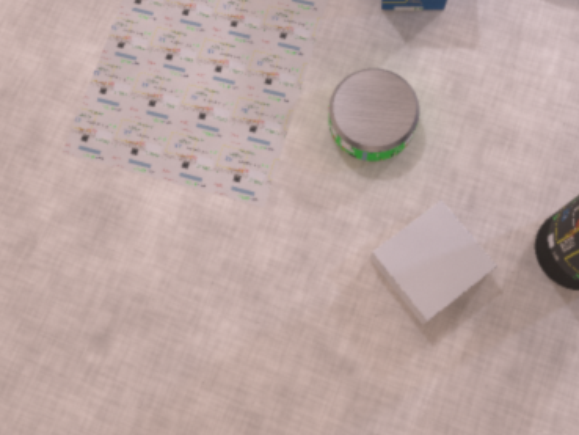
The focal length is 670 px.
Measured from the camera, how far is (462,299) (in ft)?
2.013

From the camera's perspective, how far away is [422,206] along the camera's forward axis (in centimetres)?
63.7

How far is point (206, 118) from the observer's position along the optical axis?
2.193 ft

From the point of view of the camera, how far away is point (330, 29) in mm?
687

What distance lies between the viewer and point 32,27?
2.307 feet

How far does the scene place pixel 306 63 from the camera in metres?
0.678

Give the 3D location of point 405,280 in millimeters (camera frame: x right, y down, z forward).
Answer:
(102, 55, 591)

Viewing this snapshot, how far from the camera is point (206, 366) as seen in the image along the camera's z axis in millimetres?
610

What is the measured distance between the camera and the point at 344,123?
62.3 cm

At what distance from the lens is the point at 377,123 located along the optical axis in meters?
0.622
